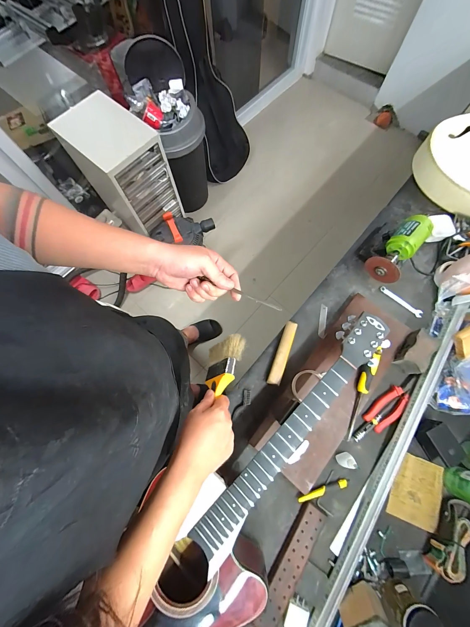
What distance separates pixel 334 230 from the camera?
66.47 inches

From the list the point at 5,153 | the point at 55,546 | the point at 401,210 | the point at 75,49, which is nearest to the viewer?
the point at 55,546

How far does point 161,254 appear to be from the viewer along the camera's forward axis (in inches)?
15.05

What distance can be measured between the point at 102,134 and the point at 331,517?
4.949ft

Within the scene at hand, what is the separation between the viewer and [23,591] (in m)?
0.157

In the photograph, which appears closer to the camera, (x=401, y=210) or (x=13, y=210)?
(x=13, y=210)

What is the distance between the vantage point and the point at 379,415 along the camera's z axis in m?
0.611

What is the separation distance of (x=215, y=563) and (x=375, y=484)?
384mm

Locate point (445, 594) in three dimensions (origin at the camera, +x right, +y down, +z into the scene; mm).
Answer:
(414, 551, 473)

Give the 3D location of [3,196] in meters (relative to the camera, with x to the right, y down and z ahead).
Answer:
(-0.314, -0.159, 0.327)

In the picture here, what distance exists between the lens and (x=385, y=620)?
451mm

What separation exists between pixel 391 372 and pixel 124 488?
661 mm

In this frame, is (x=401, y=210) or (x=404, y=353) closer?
(x=404, y=353)

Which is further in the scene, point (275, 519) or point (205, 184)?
point (205, 184)

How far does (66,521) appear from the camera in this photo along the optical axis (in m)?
0.185

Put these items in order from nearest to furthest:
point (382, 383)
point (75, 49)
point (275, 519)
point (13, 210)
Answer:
point (13, 210)
point (275, 519)
point (382, 383)
point (75, 49)

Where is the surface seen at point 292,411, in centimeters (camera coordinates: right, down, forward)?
(12.2, 20.7, 51.2)

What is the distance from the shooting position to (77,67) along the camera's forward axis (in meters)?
1.294

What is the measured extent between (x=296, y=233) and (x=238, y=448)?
4.729 feet

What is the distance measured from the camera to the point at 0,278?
19.0 cm

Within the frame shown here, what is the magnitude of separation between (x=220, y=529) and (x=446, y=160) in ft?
3.788

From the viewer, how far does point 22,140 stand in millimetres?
1233

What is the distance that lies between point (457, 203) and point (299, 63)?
2.065 meters
